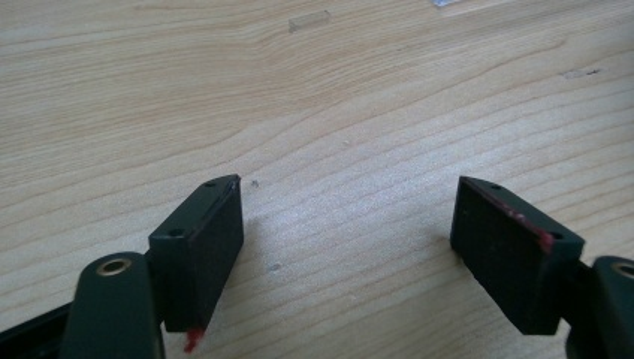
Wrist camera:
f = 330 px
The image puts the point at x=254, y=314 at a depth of 5 inches.
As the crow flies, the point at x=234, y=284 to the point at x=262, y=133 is 3 inches.
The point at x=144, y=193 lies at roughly 6 inches from the camera.
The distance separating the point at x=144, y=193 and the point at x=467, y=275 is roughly 6 inches.
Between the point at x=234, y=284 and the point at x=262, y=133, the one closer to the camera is the point at x=234, y=284.
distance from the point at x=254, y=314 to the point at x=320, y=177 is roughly 3 inches
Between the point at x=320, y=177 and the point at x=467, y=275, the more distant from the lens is the point at x=320, y=177.
